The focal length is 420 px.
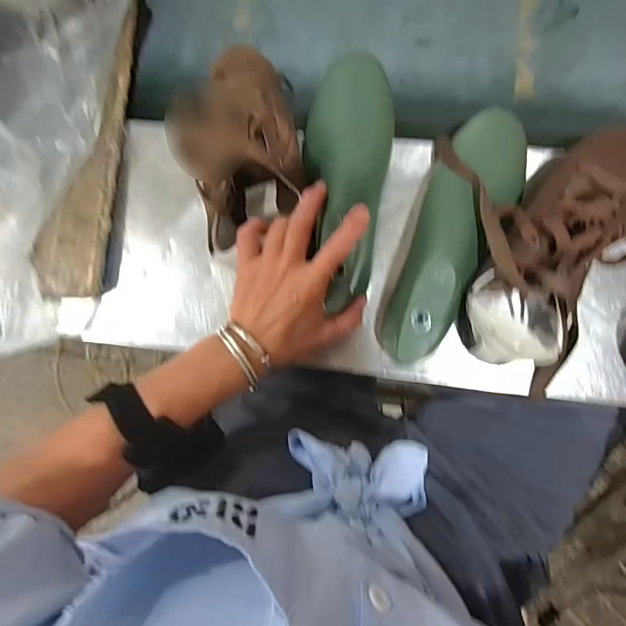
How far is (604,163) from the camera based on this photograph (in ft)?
1.08

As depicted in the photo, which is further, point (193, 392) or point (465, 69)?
point (465, 69)

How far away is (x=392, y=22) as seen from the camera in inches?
17.17

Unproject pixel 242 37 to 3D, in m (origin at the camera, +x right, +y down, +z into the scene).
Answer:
(-0.080, -0.315, 0.462)

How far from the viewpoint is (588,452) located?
412 mm

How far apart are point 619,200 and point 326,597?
1.160 ft

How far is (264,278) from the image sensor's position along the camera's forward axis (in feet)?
1.15

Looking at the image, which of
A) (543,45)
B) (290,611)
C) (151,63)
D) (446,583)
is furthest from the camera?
(151,63)

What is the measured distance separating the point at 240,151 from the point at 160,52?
0.22 m

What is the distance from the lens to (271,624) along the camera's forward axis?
191 mm

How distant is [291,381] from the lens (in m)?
0.47

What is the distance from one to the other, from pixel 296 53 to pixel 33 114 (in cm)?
27.2

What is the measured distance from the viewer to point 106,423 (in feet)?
1.04

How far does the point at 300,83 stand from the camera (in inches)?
17.47

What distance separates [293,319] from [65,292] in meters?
0.26

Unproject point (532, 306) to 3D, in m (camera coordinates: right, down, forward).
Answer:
(0.211, -0.007, 0.390)

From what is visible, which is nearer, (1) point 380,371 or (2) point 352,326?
(2) point 352,326

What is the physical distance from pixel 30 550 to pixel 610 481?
3.742ft

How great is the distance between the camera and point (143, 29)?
48.2 centimetres

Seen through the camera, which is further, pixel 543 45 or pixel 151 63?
pixel 151 63

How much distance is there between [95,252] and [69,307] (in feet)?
0.25

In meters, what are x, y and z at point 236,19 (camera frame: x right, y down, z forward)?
(-0.087, -0.338, 0.465)

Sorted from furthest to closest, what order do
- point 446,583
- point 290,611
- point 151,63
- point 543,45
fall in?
point 151,63
point 543,45
point 446,583
point 290,611
